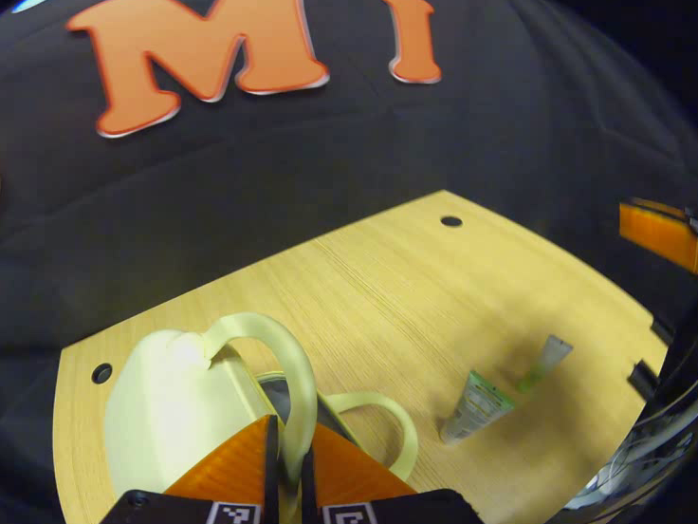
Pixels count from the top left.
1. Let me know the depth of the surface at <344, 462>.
That's 8.3cm.
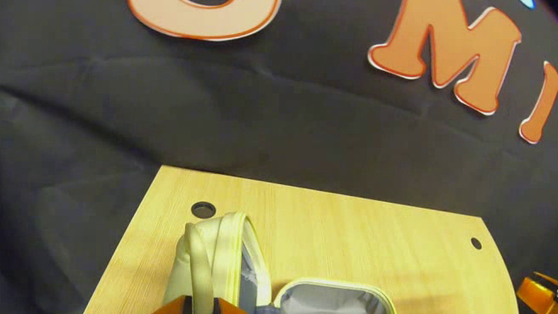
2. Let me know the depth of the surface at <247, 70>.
That's 47.0cm.
